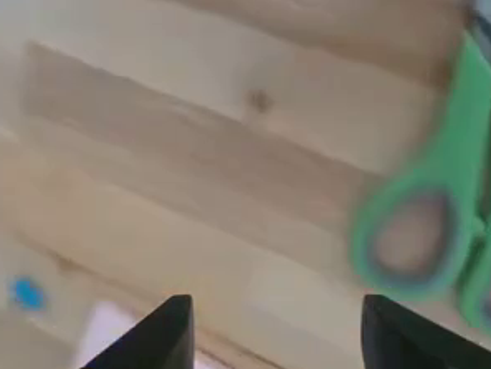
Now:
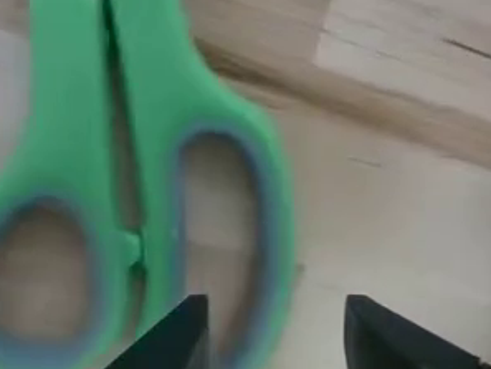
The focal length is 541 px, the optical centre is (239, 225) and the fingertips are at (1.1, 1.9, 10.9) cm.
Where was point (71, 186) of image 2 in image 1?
[443, 187]
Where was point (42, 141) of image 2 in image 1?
[436, 158]
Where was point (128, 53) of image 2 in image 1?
out of view
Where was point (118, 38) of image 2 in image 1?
out of view
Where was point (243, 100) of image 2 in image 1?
out of view
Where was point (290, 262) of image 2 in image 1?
out of view
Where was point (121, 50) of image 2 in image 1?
out of view
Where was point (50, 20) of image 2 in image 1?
[464, 88]
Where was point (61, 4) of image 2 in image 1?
[472, 76]
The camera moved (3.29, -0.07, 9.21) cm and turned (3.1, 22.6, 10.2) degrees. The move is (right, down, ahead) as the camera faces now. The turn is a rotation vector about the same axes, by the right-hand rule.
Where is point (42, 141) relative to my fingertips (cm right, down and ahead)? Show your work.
In image 1: (436, 158)
Lens distortion: small
With the camera's turn undone = (436, 158) rotated by (-3.1, -22.6, -10.2) degrees = (204, 177)
Parallax in x = 204 - 42 = 162 px
Pixels from centre = 204 - 239 = -35 px
Depth = (focal length * move right - pixels from centre * move ahead) / parallax = (541 * 3.29 - (-35) * 9.21) / 162 = (1779.89 - (-322.35)) / 162 = 2102.24 / 162 = 13.0 cm
Right of the camera = (x - centre x) * depth / focal length = (42 - 239) * 13.0 / 541 = -4.7 cm
Down from the camera = (y - centre y) * depth / focal length = (141 - 225) * 13.0 / 541 = -2.0 cm
Offset = (right, down, depth) - fingertips = (-4.7, -2.0, 13.0) - (1.1, 1.9, 10.9) = (-5.8, -3.9, 2.1) cm
If I closed now, would that point be between the fingertips? no
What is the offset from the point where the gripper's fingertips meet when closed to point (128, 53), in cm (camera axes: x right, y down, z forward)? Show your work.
In image 1: out of view, so can't triangulate
Depth ~ 11.9 cm
Right of the camera = (x - centre x) * depth / focal length = (128 - 239) * 11.9 / 541 = -2.4 cm
Down from the camera = (y - centre y) * depth / focal length = (53 - 225) * 11.9 / 541 = -3.8 cm
Offset = (right, down, depth) - fingertips = (-2.4, -3.8, 11.9) - (1.1, 1.9, 10.9) = (-3.5, -5.7, 1.0) cm
If I closed now, would that point be between the fingertips? no
